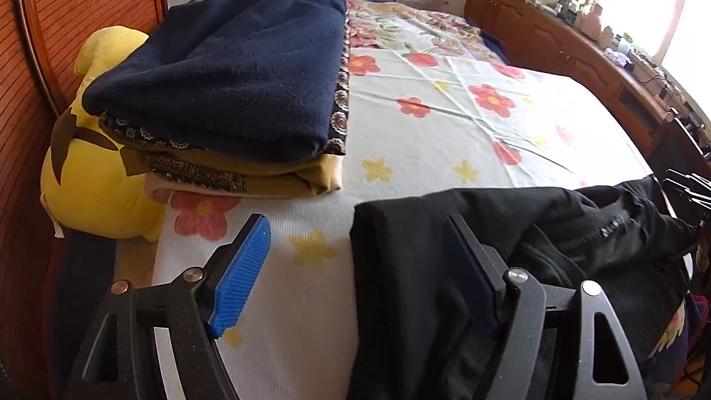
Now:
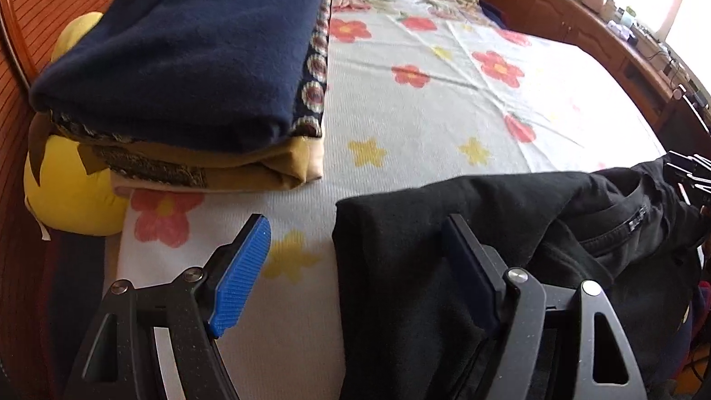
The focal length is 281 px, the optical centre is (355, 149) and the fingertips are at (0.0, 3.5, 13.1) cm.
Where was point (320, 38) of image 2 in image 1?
[343, 76]
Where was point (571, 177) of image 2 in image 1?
[548, 191]
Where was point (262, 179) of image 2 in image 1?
[294, 186]
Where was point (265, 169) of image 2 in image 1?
[297, 178]
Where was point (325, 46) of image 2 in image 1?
[346, 82]
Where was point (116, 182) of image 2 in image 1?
[155, 185]
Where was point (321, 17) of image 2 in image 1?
[343, 57]
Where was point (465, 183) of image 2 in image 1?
[456, 195]
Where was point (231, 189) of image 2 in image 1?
[264, 195]
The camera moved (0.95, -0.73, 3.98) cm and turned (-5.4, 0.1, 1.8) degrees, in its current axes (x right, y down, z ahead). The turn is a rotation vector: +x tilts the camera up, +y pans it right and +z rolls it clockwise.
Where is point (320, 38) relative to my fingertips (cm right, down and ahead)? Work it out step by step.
Same point in image 1: (343, 76)
Lens distortion: too large to triangulate
Estimated depth ~ 15.2 cm
Right of the camera ~ -2.0 cm
Down from the camera ~ -6.4 cm
Offset = (right, down, depth) - fingertips = (-2.0, -6.4, 15.2) - (0.0, 3.5, 13.1) = (-2.0, -9.9, 2.1) cm
Between the fingers? no
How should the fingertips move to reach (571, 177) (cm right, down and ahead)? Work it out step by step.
Same point in image 1: (548, 191)
Lens distortion: too large to triangulate
Estimated depth ~ 13.7 cm
Right of the camera ~ 13.6 cm
Down from the camera ~ 1.7 cm
Offset = (right, down, depth) - fingertips = (13.6, 1.7, 13.7) - (0.0, 3.5, 13.1) = (13.6, -1.8, 0.6) cm
Between the fingers? no
